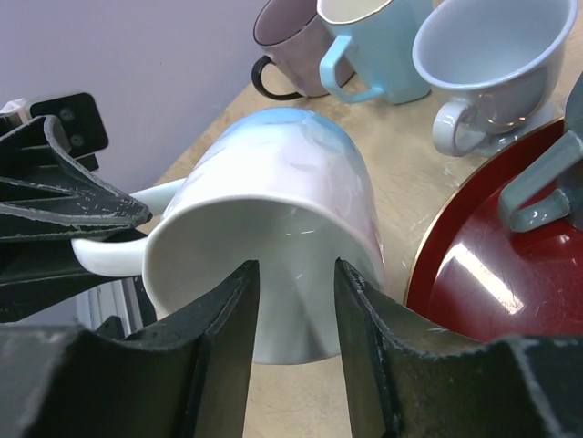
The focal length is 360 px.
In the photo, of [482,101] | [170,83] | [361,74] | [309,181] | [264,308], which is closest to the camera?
[309,181]

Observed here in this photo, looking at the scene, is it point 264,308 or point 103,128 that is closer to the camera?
point 264,308

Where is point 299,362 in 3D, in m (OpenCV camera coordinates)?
(0.000, 0.057, 0.148)

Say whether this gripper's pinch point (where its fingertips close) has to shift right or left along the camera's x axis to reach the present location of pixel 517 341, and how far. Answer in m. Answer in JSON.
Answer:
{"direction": "right", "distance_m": 0.022}

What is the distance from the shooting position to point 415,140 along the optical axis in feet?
1.04

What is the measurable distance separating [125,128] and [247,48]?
204 millimetres

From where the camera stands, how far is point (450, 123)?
208mm

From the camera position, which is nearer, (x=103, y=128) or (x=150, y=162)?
(x=103, y=128)

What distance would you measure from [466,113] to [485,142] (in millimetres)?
45

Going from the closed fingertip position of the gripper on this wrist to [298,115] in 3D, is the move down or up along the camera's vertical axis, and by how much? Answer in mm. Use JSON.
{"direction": "up", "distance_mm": 65}

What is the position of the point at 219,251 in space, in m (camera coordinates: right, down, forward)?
(-0.035, 0.012, 0.160)

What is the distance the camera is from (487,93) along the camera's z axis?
200 mm

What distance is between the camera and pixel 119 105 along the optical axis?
47.5cm

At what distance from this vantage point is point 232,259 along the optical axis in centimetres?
16.5

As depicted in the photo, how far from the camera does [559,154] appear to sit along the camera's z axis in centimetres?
17.4

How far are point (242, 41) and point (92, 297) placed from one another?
410 mm

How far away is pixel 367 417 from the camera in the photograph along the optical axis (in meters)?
0.08

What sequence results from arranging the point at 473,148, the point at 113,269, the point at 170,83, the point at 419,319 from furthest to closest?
the point at 170,83 → the point at 473,148 → the point at 113,269 → the point at 419,319

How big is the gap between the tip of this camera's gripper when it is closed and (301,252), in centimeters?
2.8

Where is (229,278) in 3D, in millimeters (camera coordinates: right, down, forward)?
(-23, 18, 117)

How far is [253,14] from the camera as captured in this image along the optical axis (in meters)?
0.47

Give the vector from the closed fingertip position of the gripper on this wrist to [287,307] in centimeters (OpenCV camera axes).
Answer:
(-0.4, 2.0, 1.6)

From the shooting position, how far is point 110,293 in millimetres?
477

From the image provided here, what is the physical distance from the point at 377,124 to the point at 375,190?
72 millimetres

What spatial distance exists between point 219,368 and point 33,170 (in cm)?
16.2

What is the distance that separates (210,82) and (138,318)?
0.33m

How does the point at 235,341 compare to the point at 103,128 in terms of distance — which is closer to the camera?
the point at 235,341
